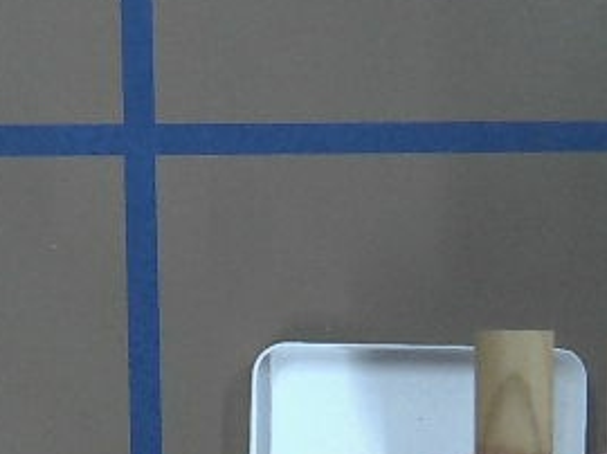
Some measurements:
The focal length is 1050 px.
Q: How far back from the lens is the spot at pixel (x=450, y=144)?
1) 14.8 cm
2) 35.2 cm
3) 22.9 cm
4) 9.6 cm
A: 2
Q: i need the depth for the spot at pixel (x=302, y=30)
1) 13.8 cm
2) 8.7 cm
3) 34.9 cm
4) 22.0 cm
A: 3
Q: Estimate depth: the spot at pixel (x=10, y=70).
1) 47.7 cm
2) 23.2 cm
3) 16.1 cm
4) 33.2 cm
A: 4
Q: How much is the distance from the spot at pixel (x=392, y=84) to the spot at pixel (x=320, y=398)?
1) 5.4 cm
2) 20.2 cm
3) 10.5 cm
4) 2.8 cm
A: 3
